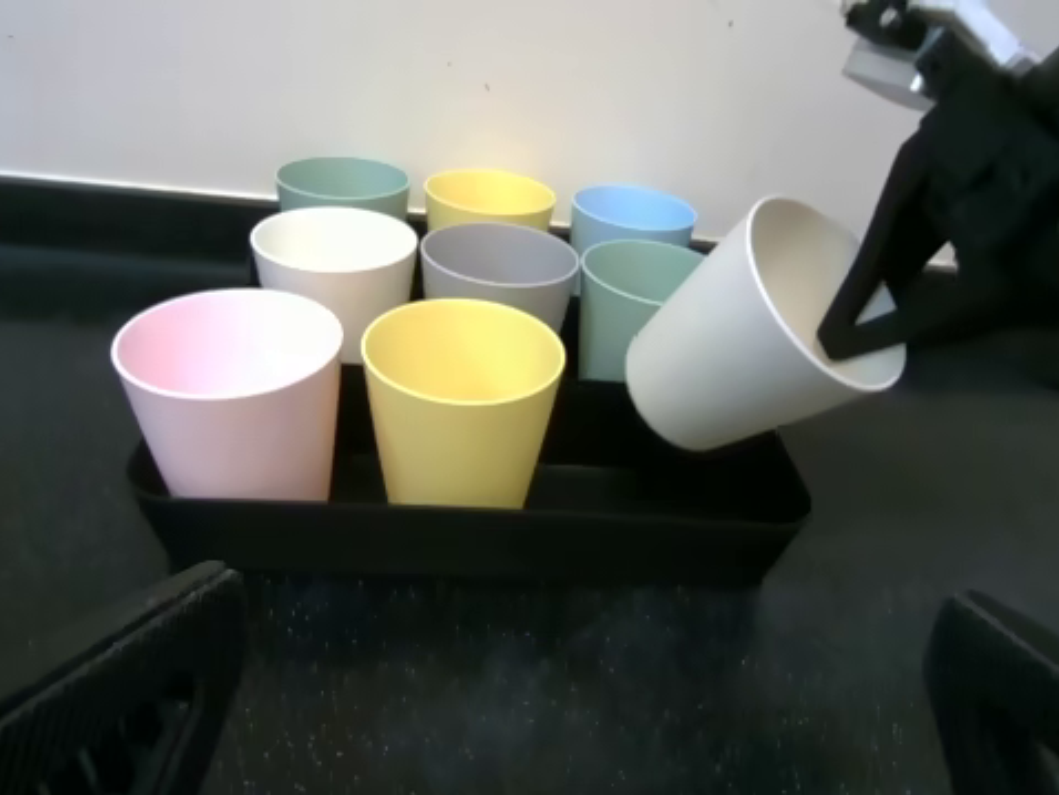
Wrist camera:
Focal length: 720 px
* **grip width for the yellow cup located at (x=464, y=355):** 0.066 m
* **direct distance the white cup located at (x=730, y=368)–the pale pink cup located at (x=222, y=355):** 0.198 m
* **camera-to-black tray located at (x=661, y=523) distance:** 0.283 m
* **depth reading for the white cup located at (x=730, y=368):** 0.248 m
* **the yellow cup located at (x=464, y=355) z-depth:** 0.317 m
